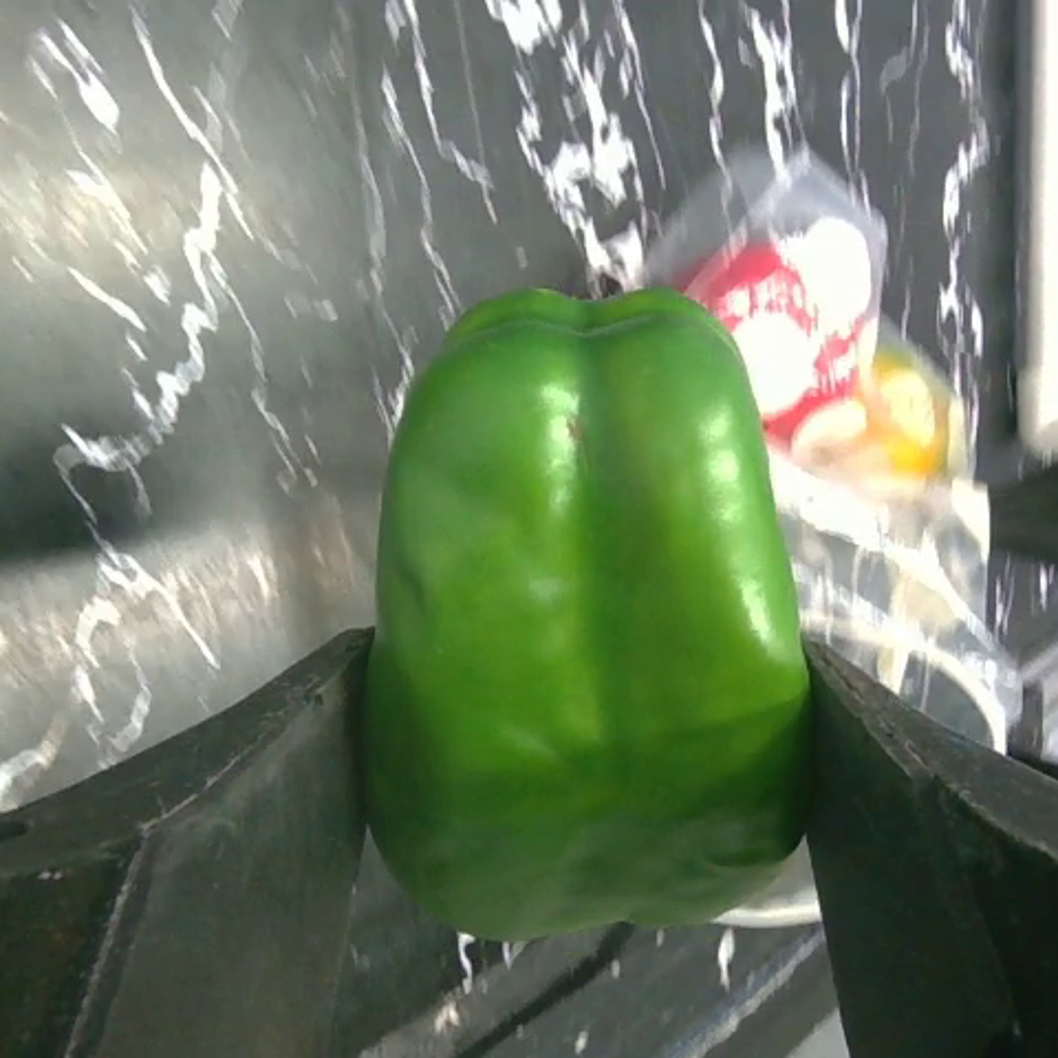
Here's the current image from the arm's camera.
Query: From end to end, how long is the green pepper in cm?
Result: About 8.7cm.
Query: Can I get the width of the green pepper in cm?
Result: It's about 5.3cm across.
Query: How far does the green pepper lie from the point of view of this shot in cm?
Result: About 11.7cm from the camera.
